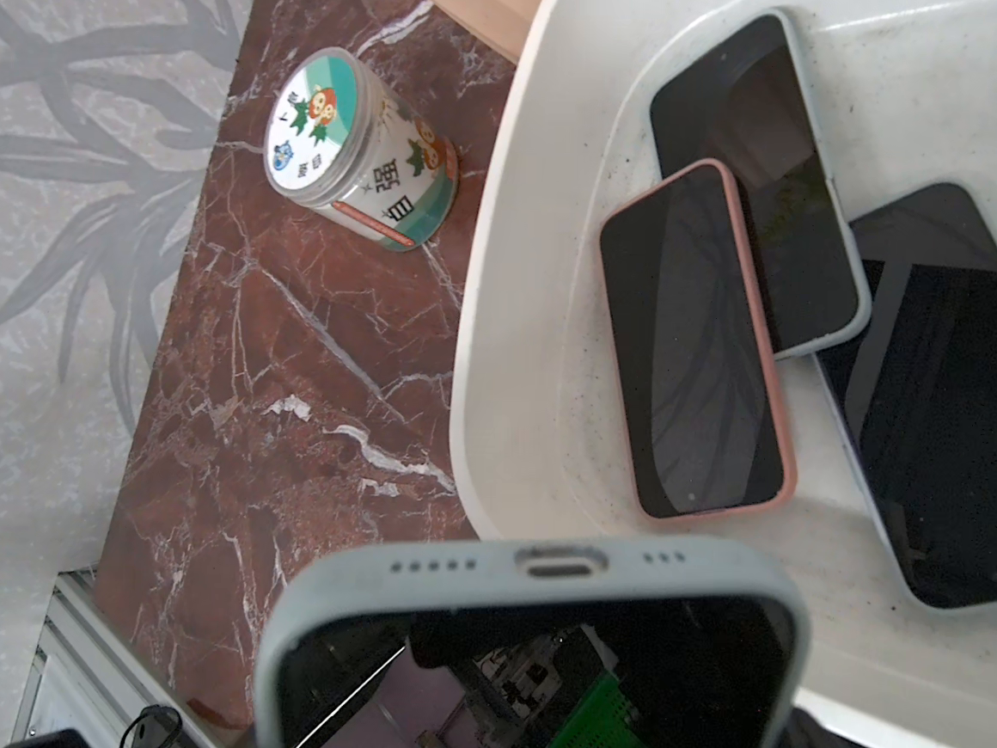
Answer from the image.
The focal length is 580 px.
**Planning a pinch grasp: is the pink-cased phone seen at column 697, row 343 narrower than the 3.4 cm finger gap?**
No

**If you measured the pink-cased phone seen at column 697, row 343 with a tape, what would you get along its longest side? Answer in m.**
0.146 m

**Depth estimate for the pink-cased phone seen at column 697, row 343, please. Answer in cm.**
26.1 cm

